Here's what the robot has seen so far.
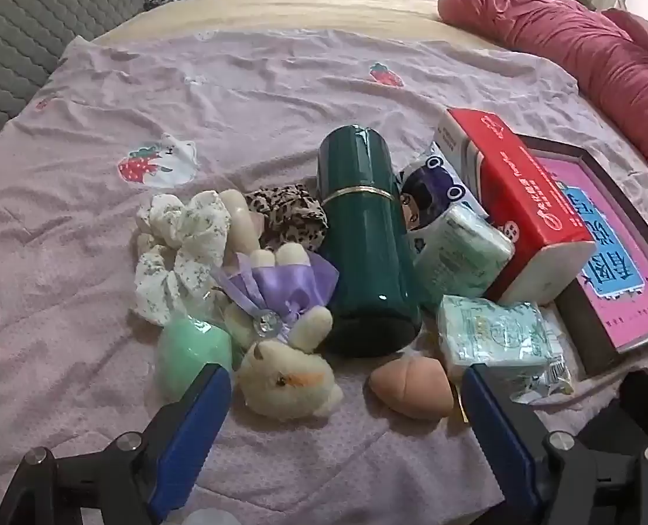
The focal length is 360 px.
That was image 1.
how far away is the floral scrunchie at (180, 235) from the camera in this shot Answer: 22.8 centimeters
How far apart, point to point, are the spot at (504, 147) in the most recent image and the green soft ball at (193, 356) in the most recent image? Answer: 29.0 centimeters
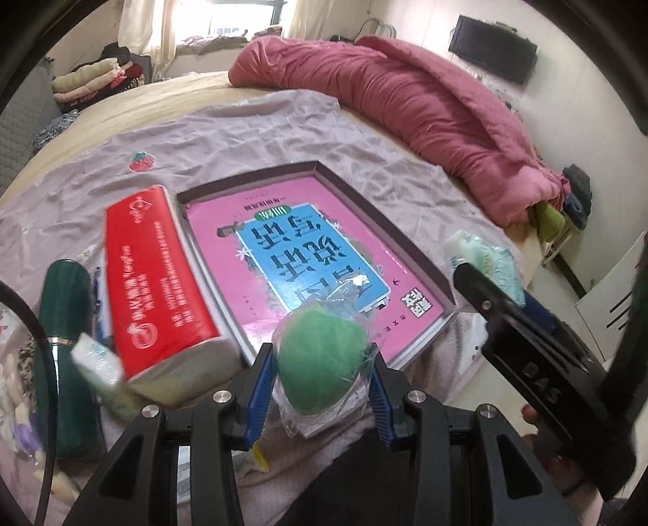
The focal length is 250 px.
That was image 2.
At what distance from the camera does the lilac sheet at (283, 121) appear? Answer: 51.7 centimeters
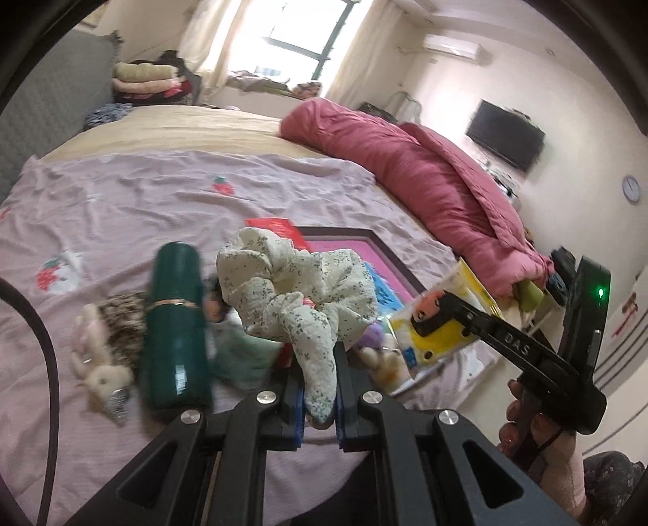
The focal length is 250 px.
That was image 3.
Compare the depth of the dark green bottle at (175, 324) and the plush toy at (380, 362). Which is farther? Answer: the plush toy
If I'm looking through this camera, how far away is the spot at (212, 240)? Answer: 37.4 centimeters
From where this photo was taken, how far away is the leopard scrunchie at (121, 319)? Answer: 16.9 centimeters
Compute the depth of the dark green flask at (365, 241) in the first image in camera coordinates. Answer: 22.2 centimeters
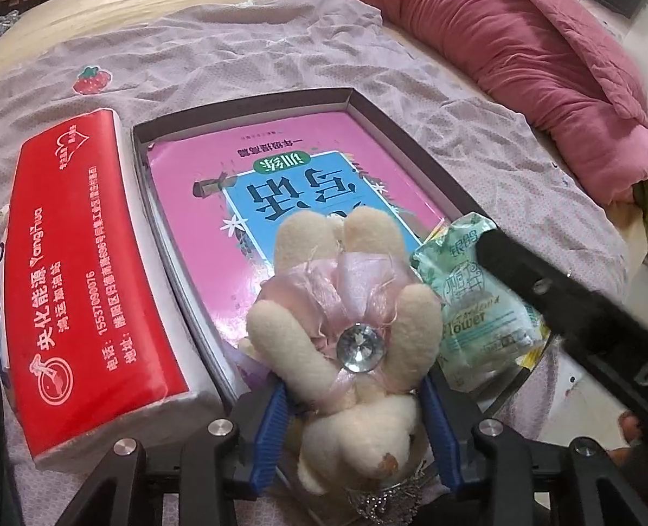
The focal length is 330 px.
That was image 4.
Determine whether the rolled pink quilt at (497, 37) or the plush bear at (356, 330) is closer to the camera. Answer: the plush bear
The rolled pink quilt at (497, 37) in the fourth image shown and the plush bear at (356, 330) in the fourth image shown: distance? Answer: 64.7 centimeters
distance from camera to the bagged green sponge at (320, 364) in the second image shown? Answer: 10.2 centimeters
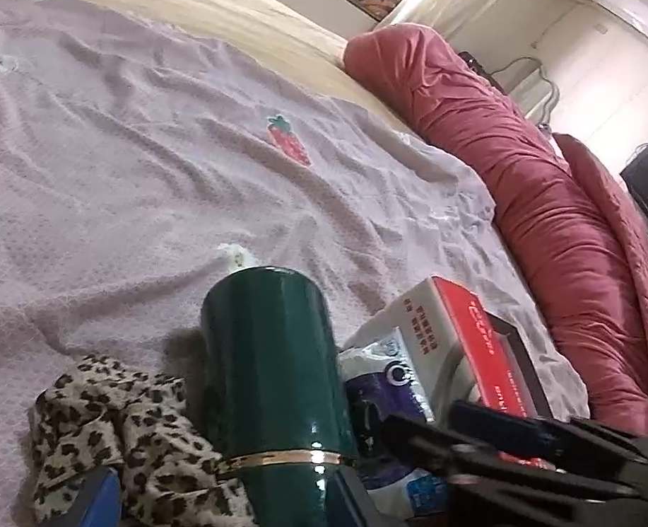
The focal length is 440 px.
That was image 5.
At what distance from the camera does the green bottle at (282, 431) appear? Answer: 14.9 centimeters
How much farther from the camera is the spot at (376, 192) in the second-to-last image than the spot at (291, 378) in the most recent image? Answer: 10.6 centimeters
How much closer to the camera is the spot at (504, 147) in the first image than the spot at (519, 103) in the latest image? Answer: 291.9 centimeters
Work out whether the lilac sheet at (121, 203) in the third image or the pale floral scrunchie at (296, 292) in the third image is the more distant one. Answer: the lilac sheet
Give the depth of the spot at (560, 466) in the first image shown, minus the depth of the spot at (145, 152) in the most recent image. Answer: -24.8 centimeters
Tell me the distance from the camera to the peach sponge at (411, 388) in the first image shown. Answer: 19.5 centimeters
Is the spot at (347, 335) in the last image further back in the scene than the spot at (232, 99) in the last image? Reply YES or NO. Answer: NO
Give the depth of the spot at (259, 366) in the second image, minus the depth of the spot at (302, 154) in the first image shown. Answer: -25.7 centimeters
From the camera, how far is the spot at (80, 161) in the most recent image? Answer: 25.7 centimeters
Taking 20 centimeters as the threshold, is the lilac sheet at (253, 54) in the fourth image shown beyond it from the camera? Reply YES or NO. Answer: YES
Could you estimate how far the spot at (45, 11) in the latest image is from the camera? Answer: 36.2 centimeters
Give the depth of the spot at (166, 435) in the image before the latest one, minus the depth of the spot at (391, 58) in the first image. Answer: -49.2 centimeters
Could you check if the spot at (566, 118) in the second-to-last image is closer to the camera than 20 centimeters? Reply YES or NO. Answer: NO
